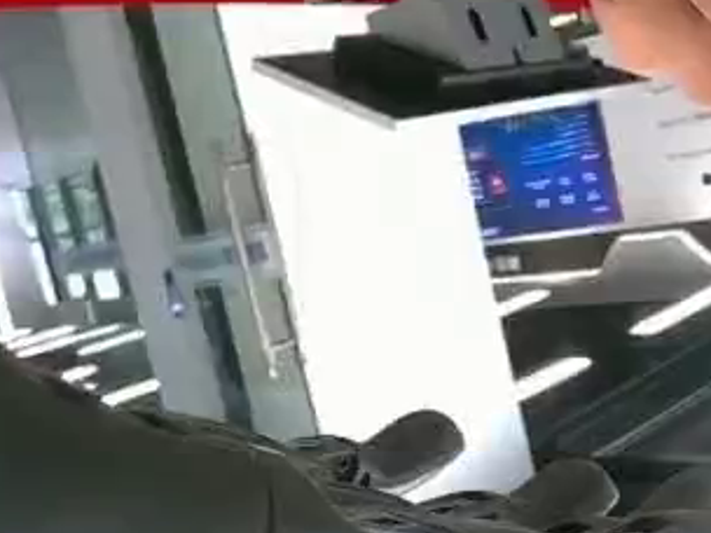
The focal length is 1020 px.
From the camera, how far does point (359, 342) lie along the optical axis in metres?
3.427

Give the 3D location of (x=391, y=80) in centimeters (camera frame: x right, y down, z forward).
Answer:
(5.1, -24.4, 134.6)

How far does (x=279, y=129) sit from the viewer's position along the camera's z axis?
3.412m

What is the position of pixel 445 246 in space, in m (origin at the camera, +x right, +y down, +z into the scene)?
(0.332, -0.072, 3.669)

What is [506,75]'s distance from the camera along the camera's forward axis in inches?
53.29

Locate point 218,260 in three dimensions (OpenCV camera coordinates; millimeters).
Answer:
(-443, -23, 3656)

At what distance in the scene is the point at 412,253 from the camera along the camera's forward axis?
3595 millimetres

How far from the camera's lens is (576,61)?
1.409 m

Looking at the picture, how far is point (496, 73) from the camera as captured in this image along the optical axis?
1.358m

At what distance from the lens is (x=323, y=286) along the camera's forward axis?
3.390 m

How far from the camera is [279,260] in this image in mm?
3358

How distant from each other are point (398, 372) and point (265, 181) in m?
0.772

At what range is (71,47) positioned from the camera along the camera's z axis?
4135 millimetres
